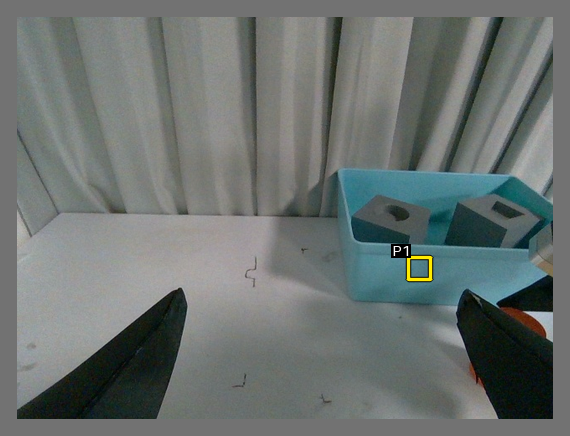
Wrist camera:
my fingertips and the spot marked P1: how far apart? 358 millimeters
